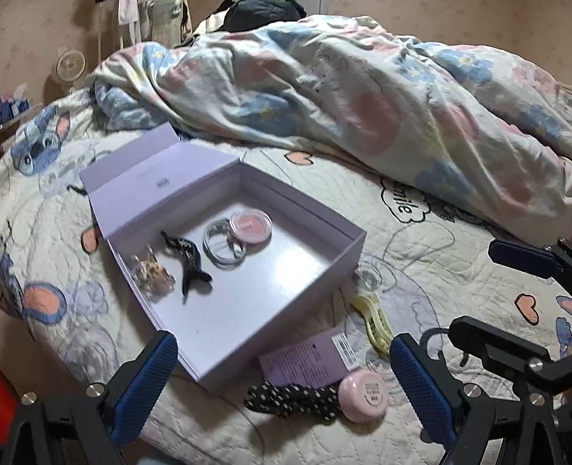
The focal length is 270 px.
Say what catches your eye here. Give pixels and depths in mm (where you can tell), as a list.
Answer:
- purple card packet (309,359): 228 mm
- polka-dot scrunchie (291,399): 181 mm
- coiled white cable (219,246)
- pink round compact (251,226): 340 mm
- black hair clip (189,259): 302 mm
- rumpled floral duvet (370,102): 430 mm

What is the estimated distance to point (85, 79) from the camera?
60.6cm

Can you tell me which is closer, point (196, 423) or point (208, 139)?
point (196, 423)

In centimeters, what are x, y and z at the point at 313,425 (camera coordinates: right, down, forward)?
(2.6, 17.0, 19.2)

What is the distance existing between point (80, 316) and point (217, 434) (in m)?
0.21

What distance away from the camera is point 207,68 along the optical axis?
0.55 metres

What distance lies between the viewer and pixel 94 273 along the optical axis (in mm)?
292

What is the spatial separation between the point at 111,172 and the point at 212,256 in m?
0.32

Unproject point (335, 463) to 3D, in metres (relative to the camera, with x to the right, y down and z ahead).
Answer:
(0.044, 0.194, 0.163)

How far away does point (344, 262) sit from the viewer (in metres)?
0.27

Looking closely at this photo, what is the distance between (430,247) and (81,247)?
0.53 m

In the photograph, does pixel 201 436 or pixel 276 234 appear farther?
pixel 276 234

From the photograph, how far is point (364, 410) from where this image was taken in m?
0.18

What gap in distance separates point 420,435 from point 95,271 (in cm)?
43.0

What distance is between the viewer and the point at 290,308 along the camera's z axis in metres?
0.23

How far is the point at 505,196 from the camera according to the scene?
36.5 centimetres

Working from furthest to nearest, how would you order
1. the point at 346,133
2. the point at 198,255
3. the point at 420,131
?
the point at 346,133 → the point at 420,131 → the point at 198,255

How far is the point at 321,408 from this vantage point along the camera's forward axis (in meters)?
0.19
